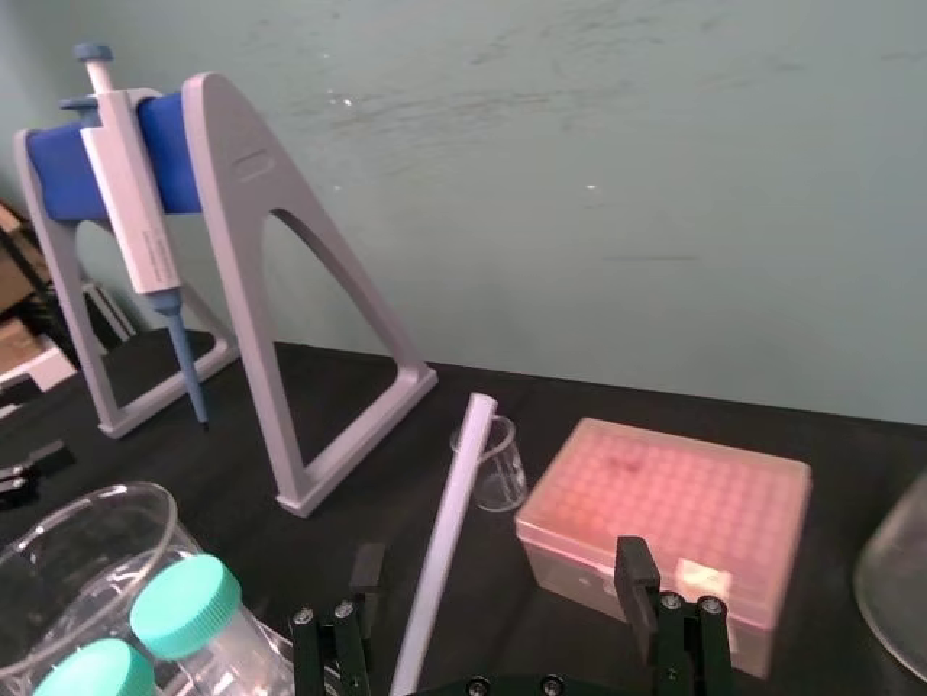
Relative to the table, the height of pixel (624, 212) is 2.6 cm.
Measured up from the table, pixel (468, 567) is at 0.0 cm.
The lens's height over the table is 27.0 cm.
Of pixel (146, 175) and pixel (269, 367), pixel (146, 175) is higher.
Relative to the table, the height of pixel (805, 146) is 8.1 cm.
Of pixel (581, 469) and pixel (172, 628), pixel (581, 469) is lower.
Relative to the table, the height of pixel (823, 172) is 5.7 cm.
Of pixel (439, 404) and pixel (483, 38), pixel (483, 38) is higher.
